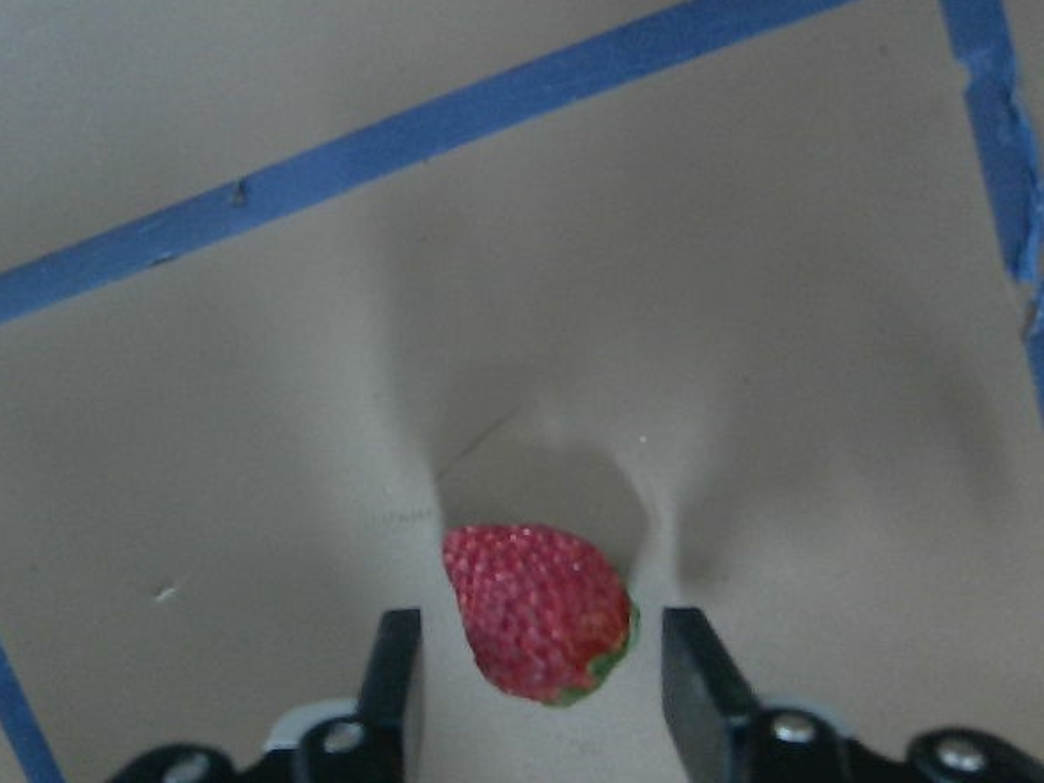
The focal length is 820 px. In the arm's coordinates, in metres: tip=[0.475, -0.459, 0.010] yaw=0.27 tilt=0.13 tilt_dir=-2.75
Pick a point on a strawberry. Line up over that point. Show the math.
Strawberry: pixel (550, 615)
Going straight down, the gripper lands at: (541, 656)
Offset right in the image ≈ 0.003 m
Offset up in the image ≈ 0.013 m
Image right, in the arm's axes = (cos(yaw), sin(yaw)) = (cos(0.27), sin(0.27)) = (0.964, 0.267)
Image up, in the arm's axes = (-sin(yaw), cos(yaw)) = (-0.267, 0.964)
Move = offset right × image right + offset up × image up = 0.003 × (0.964, 0.267) + 0.013 × (-0.267, 0.964) = (-0.001, 0.013) m
New position = tip + move = (0.475, -0.459) + (-0.001, 0.013) = (0.474, -0.446) m
Distance to move = √((-0.001)² + 0.013²) = 0.013 m
Lined up before the move (within 0.02 m)? 0.013 < 0.02, so yes
